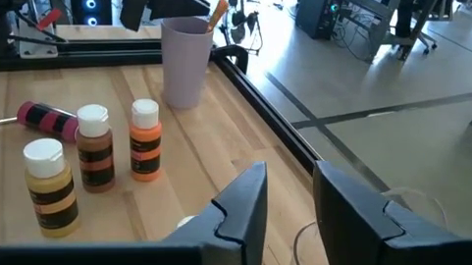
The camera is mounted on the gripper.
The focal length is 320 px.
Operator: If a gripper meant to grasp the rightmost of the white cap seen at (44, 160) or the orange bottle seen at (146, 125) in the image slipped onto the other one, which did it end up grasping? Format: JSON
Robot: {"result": "the white cap"}
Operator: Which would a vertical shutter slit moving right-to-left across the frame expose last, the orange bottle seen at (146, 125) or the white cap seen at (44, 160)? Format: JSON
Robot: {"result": "the white cap"}
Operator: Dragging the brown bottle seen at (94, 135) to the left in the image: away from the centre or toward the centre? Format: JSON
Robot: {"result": "away from the centre"}
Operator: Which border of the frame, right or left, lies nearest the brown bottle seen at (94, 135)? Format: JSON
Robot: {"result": "left"}
